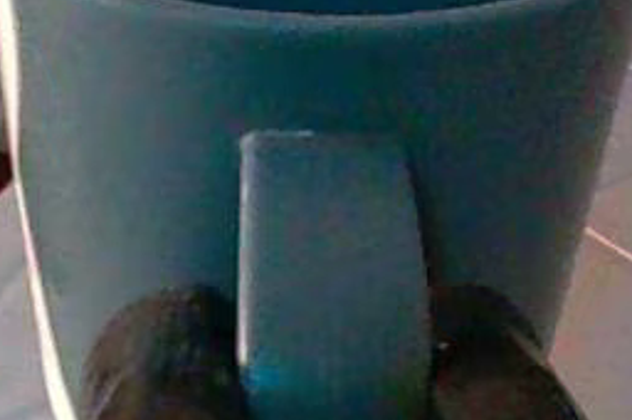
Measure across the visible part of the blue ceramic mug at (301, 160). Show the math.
True size ≈ 6.9 cm
Edge pixels: (8, 108), (587, 211)
Apparent size = √((587 − 8)² + (211 − 108)²) = 588 px
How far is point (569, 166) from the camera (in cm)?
11.0
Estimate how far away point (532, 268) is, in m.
0.12
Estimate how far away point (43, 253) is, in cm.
12.1
